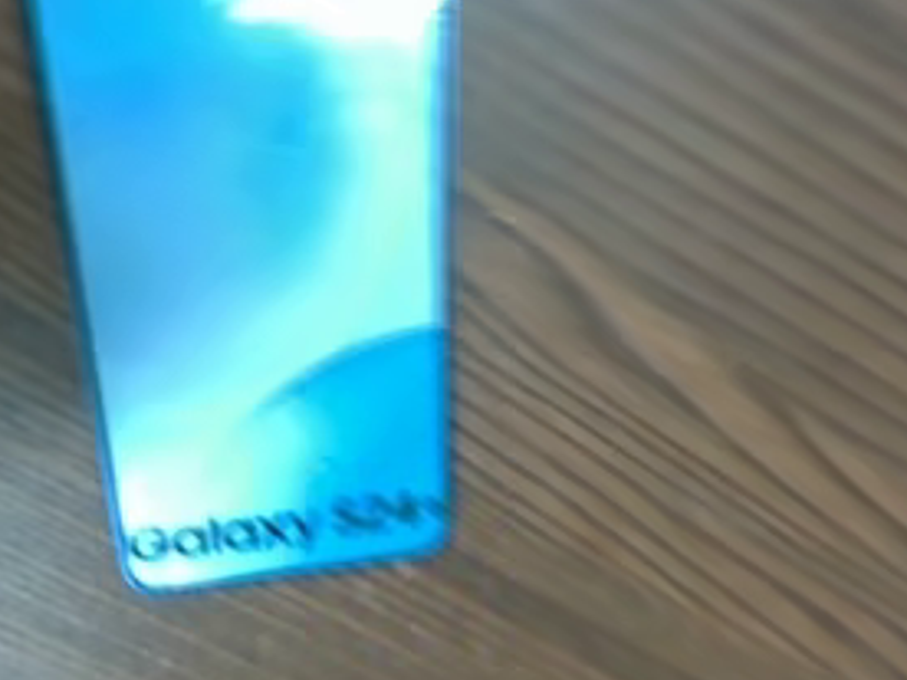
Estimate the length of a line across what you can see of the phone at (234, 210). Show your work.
True size ≈ 7.6 cm
Opposite edges: (60, 210), (448, 210)
Apparent size = 448 − 60 = 388 px
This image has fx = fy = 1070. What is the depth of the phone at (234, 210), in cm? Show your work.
Distance from the camera = focal length × true size ÷ apparent size = 1070 × 7.6 ÷ 388 = 21.0 cm
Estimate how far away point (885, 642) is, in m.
0.295
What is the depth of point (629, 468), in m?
0.256
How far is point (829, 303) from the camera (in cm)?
24.6
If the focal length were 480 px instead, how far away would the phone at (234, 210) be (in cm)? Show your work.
Distance from the camera = focal length × true size ÷ apparent size = 480 × 7.6 ÷ 388 = 9.4 cm
